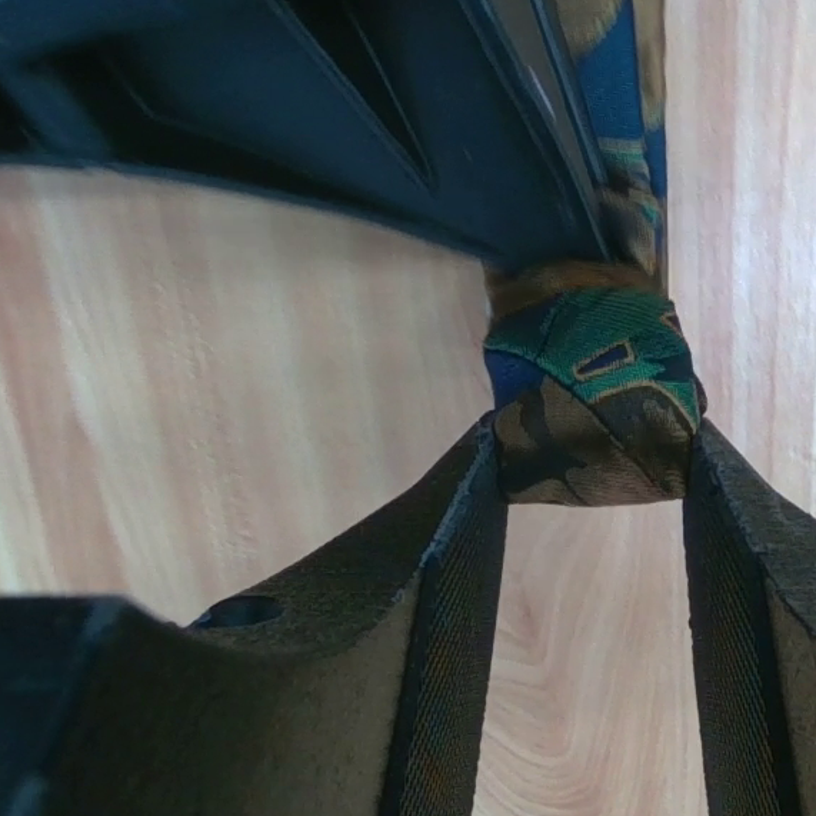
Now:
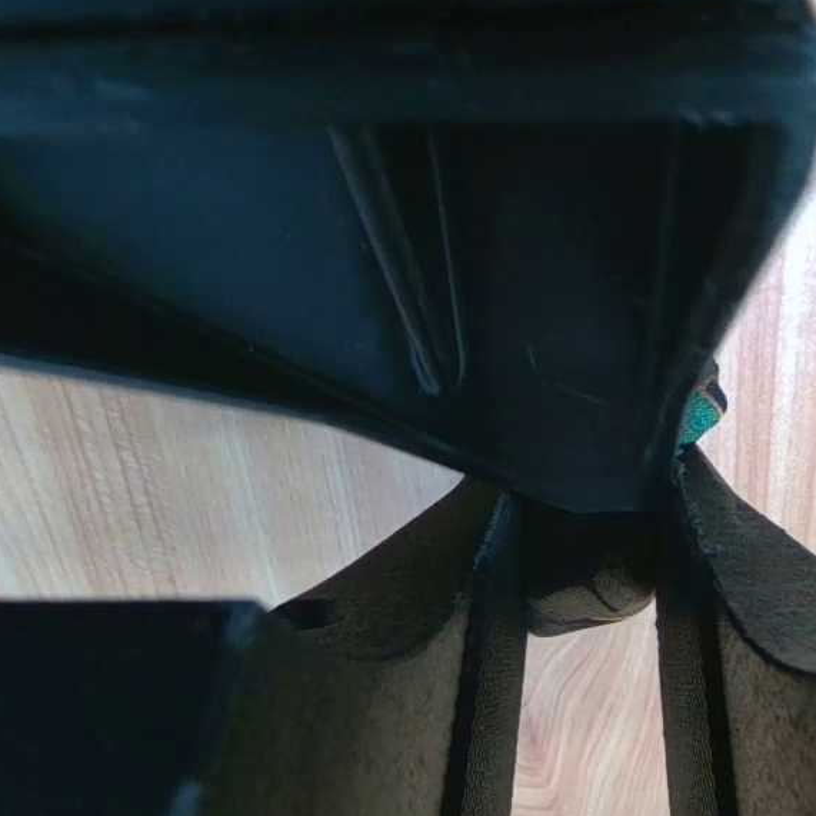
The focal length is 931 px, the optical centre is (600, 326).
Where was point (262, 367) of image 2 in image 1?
moved
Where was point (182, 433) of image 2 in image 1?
[234, 298]
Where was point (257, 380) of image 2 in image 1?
moved
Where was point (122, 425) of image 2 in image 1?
[188, 288]
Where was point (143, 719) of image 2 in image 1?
on the gripper
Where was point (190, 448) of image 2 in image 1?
[240, 311]
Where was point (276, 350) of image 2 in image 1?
moved
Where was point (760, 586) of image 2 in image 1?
on the gripper
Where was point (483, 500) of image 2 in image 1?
on the gripper
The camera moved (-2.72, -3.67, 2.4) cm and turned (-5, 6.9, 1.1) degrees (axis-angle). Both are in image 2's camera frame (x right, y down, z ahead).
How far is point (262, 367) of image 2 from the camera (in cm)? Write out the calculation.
Match in image 1: it moved, so can't triangulate
Depth ≈ 8.1 cm
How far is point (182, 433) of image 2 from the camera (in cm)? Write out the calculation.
Match in image 1: (234, 298)
Lens distortion: small
Without the rotation = (234, 298) rotated by (5, -6.9, -1.1) degrees = (93, 221)
Disparity in y = 221 − 433 = -212 px
Pixels from centre = 221 − 326 = -105 px
Depth = (focal length × move down − pixels from centre × move ahead) / disparity = (931 × (-3.67) − (-105) × 2.4) / (-212) = (-3416.77 − (-252)) / (-212) = -3164.77 / (-212) = 14.9 cm
